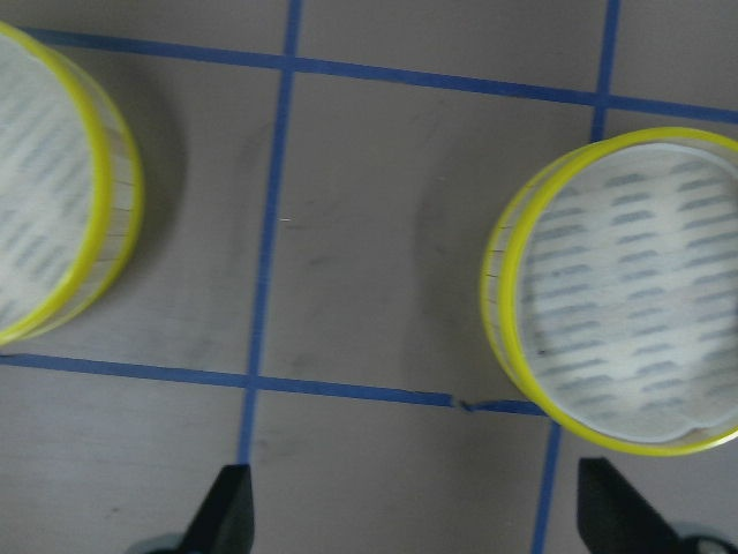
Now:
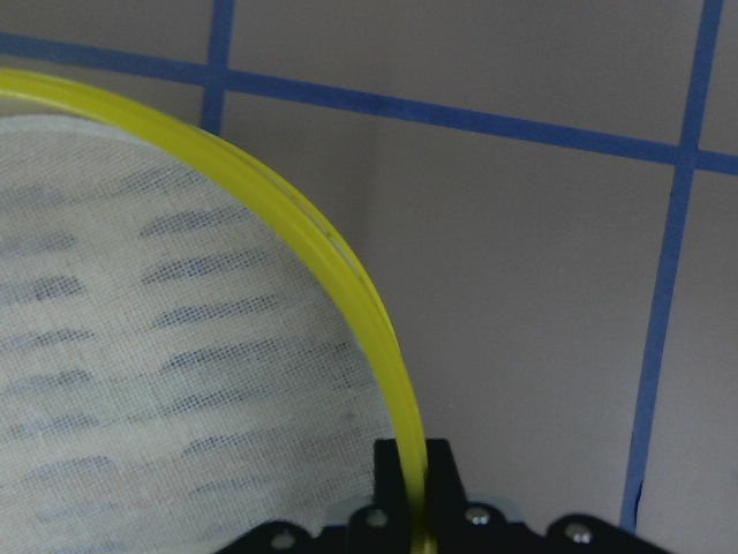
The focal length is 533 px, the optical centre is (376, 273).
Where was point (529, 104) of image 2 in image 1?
out of view
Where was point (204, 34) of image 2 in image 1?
[597, 74]
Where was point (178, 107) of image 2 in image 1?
[581, 120]
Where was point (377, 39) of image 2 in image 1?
[700, 72]
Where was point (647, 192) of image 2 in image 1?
out of view
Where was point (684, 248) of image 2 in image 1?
out of view
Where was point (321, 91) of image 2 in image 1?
[667, 106]
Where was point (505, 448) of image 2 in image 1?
out of view
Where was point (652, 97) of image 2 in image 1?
out of view
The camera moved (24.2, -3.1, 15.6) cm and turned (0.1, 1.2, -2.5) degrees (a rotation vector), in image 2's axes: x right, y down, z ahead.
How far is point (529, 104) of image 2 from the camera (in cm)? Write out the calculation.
In image 1: out of view, so can't triangulate
Depth ≈ 25.6 cm
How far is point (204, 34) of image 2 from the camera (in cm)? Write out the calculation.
In image 1: (597, 74)
Lens distortion: small
Without the rotation = (597, 74) rotated by (-0.1, -1.2, 2.5) degrees = (592, 86)
Disparity in x = 592 − 204 = 388 px
Pixels from centre = 592 − 376 = 216 px
Depth = (focal length × move right − pixels from centre × move ahead) / disparity = (533 × 24.2 − 216 × 15.6) / 388 = (12898.6 − 3369.6) / 388 = 9529 / 388 = 24.6 cm
